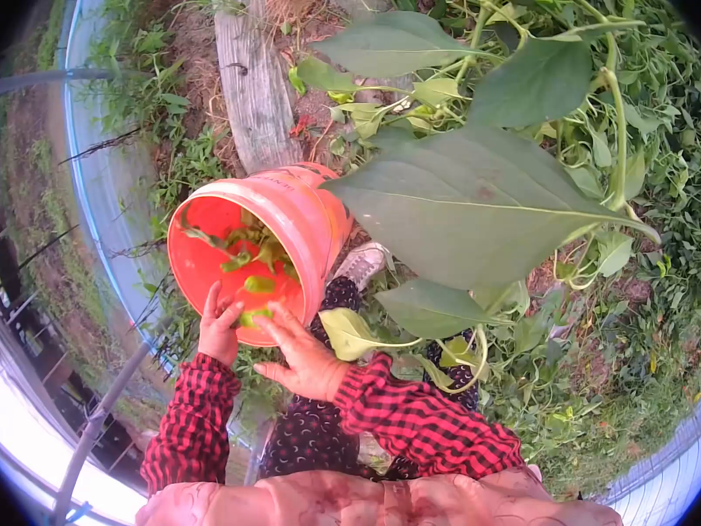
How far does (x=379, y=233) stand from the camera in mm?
137

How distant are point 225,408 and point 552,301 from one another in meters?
0.897

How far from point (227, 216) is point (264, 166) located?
0.170m

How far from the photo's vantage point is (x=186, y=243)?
1.518ft

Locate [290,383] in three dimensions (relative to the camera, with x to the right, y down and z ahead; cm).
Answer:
(-7.1, 14.1, 28.8)

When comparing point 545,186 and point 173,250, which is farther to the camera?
point 173,250

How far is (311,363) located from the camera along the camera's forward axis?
0.288 metres

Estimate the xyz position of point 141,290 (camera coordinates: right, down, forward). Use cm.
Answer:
(-59.0, 7.7, 59.3)

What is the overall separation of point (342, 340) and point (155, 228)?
696mm

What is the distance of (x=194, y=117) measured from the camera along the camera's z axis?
2.114ft

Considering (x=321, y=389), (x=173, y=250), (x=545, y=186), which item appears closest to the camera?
(x=545, y=186)

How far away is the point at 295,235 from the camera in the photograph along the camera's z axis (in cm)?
37.1

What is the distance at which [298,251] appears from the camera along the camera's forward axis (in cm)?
37.4

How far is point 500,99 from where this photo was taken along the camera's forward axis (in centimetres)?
15.9

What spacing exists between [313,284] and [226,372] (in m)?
0.185

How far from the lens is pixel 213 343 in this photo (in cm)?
33.3

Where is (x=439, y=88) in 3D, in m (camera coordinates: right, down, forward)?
(0.128, -0.254, 0.318)

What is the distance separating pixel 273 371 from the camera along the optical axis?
300 millimetres

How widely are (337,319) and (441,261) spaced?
0.192 metres

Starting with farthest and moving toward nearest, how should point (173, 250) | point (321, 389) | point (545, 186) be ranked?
point (173, 250)
point (321, 389)
point (545, 186)

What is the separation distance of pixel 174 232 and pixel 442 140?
476 millimetres
